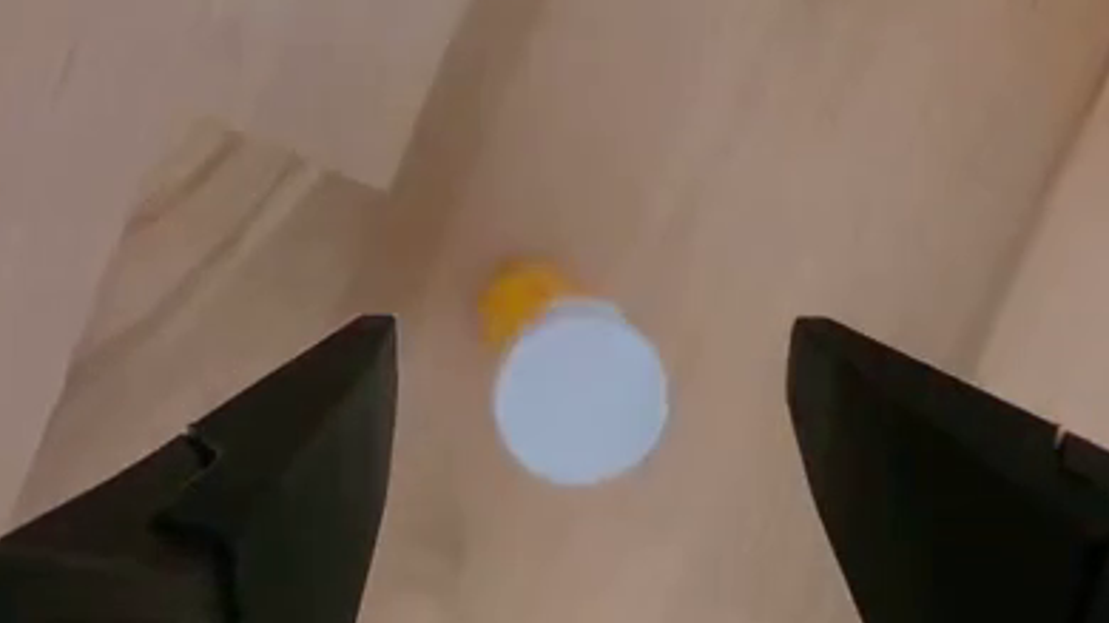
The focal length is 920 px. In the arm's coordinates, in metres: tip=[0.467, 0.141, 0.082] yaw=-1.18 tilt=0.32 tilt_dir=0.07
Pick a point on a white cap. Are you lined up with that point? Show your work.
White cap: at (584, 385)
Where the gripper would land: (571, 313)
Error right in the picture ~ 0.002 m
Error up in the picture ~ -0.012 m
Picture right, in the arm's axes = (cos(yaw), sin(yaw)) = (cos(-1.18), sin(-1.18)) = (0.381, -0.925)
Picture up, in the arm's axes = (-sin(yaw), cos(yaw)) = (0.925, 0.381)
Move = error right * picture right + error up * picture up = 0.002 * (0.381, -0.925) + (-0.012) * (0.925, 0.381) = (-0.010, -0.006) m
Goal = tip + move = (0.467, 0.141) + (-0.010, -0.006) = (0.457, 0.135) m
Distance to move = sqrt((-0.010)**2 + (-0.006)**2) = 0.012 m
Lined up (within 0.02 m)? 0.012 < 0.02, so yes
